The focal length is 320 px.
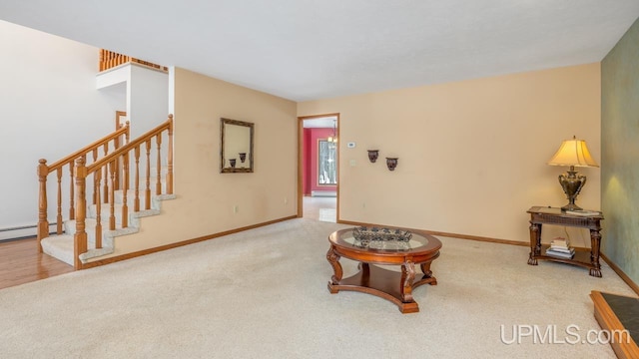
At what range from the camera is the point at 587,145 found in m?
3.97

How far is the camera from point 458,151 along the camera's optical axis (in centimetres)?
479

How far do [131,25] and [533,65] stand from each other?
15.1ft

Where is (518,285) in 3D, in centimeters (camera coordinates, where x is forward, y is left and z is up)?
(288, -182, -97)

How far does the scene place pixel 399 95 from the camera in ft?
17.3

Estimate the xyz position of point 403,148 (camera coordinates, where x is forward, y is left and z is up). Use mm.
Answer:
(5270, -1408, 525)

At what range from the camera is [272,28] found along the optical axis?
2998mm

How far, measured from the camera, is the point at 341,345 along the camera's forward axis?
191cm

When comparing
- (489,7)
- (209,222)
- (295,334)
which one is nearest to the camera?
(295,334)

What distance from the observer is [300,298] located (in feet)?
8.39

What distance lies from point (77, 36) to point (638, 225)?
5.57 m

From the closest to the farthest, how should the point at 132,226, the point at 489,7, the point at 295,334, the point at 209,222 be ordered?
the point at 295,334
the point at 489,7
the point at 132,226
the point at 209,222

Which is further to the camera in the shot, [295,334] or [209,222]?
[209,222]

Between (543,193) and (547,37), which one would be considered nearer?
(547,37)

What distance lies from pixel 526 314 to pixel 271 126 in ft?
15.3

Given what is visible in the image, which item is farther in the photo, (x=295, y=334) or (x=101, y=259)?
(x=101, y=259)

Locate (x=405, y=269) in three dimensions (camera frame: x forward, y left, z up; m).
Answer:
(2.37, -0.65, -0.68)

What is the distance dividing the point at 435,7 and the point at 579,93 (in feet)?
8.99

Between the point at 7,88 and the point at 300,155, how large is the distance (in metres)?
4.57

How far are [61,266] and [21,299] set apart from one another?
865 mm

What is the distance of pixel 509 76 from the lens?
438cm

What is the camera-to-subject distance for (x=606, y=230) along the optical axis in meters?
3.62

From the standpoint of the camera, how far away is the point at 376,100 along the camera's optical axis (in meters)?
5.50
